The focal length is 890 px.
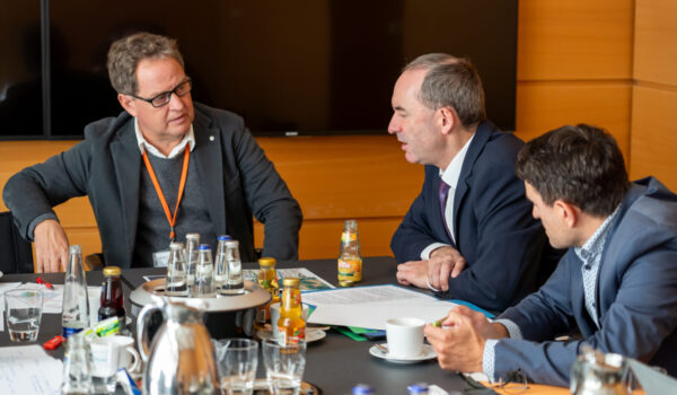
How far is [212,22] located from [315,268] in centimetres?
195

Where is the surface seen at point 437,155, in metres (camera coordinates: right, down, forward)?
(0.32, -0.14, 2.92)

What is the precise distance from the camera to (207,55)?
4.40m

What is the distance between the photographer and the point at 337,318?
2.22 metres

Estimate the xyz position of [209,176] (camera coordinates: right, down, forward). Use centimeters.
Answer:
(-49, -8, 339)

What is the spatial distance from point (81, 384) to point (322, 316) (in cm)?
84

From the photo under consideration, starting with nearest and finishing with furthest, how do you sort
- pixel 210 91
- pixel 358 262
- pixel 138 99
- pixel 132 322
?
pixel 132 322
pixel 358 262
pixel 138 99
pixel 210 91

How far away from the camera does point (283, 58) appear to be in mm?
4504

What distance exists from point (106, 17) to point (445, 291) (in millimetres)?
2469

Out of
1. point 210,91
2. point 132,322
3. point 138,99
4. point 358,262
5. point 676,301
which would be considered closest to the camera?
point 676,301

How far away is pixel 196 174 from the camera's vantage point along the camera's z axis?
3.42 m

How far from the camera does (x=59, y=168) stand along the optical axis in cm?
341

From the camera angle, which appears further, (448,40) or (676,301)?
(448,40)

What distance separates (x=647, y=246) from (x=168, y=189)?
1.97 m

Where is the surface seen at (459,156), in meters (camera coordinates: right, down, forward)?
(0.40, -0.13, 2.91)

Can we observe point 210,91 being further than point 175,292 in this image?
Yes

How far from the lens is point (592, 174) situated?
6.56ft

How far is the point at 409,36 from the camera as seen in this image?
462 cm

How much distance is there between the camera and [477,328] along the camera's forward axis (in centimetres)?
204

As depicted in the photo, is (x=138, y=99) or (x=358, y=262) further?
(x=138, y=99)

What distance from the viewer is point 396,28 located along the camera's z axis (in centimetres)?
460

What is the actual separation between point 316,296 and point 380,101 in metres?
2.32

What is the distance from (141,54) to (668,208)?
205 centimetres
